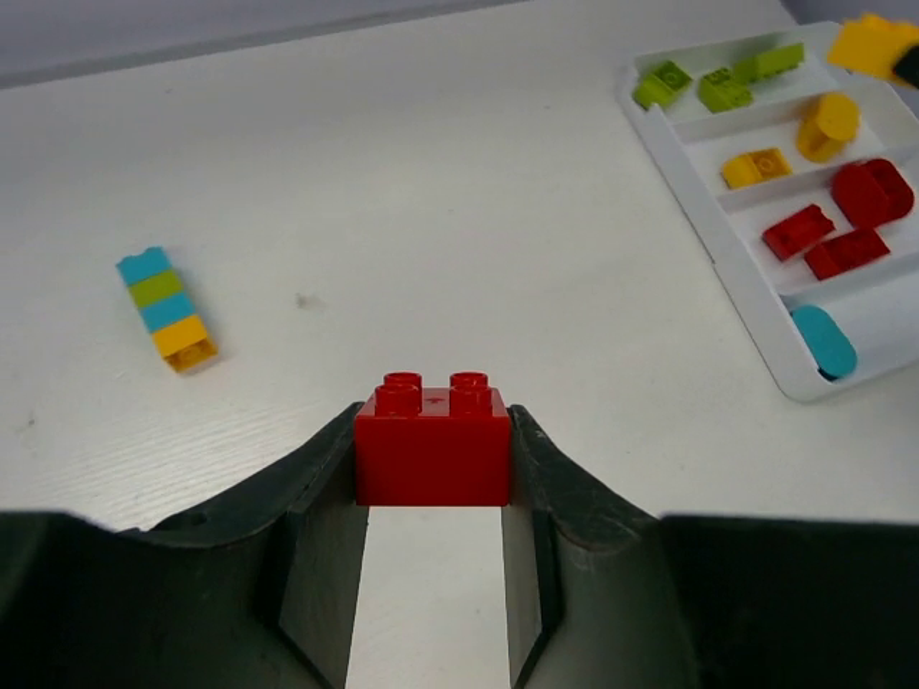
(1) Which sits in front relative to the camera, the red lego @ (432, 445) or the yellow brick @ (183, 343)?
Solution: the red lego
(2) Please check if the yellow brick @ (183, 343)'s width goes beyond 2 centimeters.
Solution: yes
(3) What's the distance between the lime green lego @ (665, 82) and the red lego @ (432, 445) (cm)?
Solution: I'd say 53.4 centimeters.
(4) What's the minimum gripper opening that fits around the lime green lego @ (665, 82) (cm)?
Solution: Looks like 3.7 centimeters.
